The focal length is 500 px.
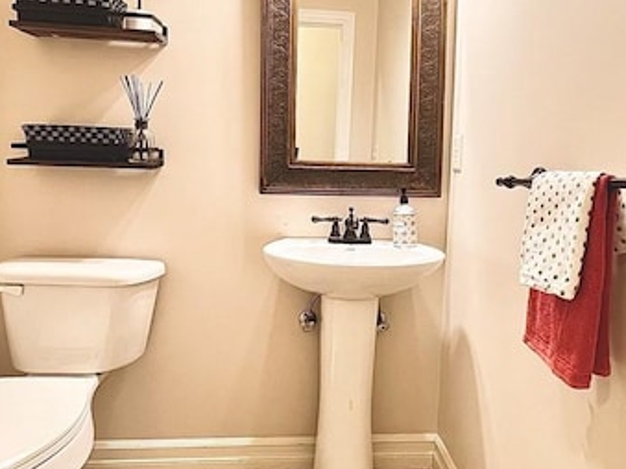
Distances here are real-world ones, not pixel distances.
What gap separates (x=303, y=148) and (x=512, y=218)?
73cm

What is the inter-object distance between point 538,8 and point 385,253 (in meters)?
0.80

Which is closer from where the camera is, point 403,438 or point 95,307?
point 95,307

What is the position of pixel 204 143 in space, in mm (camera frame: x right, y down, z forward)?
(-352, -309, 1662)

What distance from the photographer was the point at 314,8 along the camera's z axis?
5.17ft

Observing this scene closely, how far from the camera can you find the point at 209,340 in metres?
1.80

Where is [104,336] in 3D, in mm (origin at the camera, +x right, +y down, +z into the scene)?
(-602, 284, 1588)

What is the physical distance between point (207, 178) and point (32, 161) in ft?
1.64

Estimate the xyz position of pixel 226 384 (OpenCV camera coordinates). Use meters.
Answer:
(-0.28, 0.49, 1.83)

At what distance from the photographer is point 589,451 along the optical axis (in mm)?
954

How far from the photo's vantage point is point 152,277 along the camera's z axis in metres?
1.62

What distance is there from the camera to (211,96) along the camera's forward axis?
1.64 metres

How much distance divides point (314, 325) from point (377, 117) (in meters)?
0.74

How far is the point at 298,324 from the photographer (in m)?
1.80

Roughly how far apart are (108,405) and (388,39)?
154 cm

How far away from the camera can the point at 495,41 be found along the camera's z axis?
130 cm

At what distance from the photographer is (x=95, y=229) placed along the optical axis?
1.71 meters

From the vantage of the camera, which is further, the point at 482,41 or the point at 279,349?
the point at 279,349

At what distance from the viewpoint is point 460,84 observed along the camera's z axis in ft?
5.12

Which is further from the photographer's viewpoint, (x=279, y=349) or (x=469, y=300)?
(x=279, y=349)

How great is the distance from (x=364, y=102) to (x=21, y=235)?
119 cm
